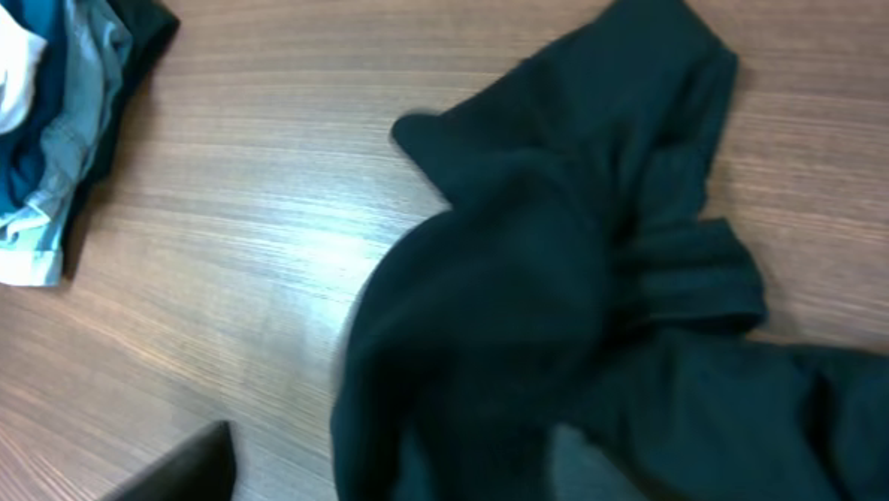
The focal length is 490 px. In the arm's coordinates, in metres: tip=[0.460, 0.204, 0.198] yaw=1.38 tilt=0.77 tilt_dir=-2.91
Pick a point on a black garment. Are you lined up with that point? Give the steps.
Black garment: at (562, 307)
Spot straight below the gripper: (533, 414)
Error right in the picture ≈ 0.020 m
Error up in the picture ≈ 0.054 m
Picture right, in the arm's axes = (cos(yaw), sin(yaw)) = (cos(1.38), sin(1.38)) = (0.190, 0.982)
Picture up, in the arm's axes = (-sin(yaw), cos(yaw)) = (-0.982, 0.190)
Move = error right × picture right + error up × picture up = 0.020 × (0.190, 0.982) + 0.054 × (-0.982, 0.190) = (-0.049, 0.030) m
Goal = tip + move = (0.460, 0.204) + (-0.049, 0.030) = (0.411, 0.234) m
Distance to move = √((-0.049)² + 0.030²) = 0.057 m
Lined up (within 0.02 m)? 0.057 ≥ 0.02, so no
